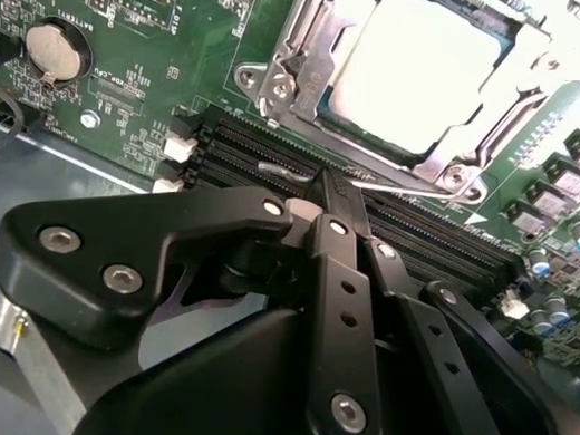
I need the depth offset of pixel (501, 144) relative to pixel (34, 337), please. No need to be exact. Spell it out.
Eight centimetres.
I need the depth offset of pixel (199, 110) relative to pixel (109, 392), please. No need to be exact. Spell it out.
Eleven centimetres.
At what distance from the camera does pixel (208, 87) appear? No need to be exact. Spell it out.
Sixteen centimetres.
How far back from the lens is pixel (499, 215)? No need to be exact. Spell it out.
Seventeen centimetres.
